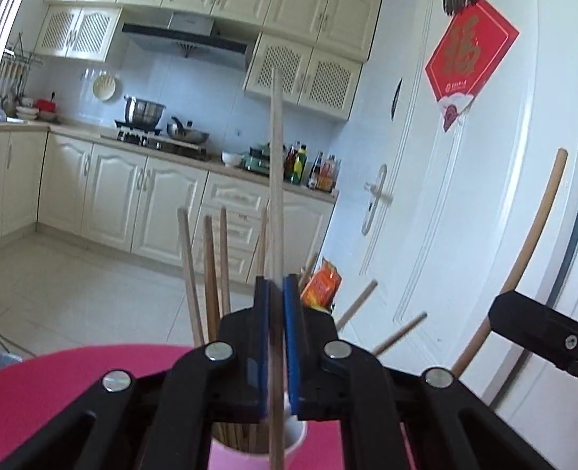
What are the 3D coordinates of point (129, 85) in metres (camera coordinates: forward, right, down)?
(2.132, -1.239, -1.139)

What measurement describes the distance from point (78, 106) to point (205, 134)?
1.19 m

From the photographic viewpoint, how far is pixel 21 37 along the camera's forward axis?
150.2 cm

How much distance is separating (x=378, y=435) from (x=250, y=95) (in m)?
2.36

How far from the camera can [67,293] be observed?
1445mm

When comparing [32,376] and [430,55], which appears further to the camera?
[430,55]

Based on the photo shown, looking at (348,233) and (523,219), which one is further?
(348,233)

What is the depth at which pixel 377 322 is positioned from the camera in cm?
87.7

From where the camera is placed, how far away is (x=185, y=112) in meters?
2.24

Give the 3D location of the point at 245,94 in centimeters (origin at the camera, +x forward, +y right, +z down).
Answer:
(219.5, -30.8, -101.0)

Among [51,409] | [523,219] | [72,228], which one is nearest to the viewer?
[51,409]

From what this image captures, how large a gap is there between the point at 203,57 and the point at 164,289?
1.62 meters

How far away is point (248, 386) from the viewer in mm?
75

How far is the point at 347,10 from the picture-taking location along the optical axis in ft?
6.00

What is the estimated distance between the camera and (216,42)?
180.0 cm

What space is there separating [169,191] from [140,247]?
443 millimetres

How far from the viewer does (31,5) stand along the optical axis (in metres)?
1.42

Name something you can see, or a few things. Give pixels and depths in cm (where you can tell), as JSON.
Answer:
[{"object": "wooden chopstick", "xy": [275, 167]}, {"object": "white door", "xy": [482, 167], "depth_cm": 56.5}]
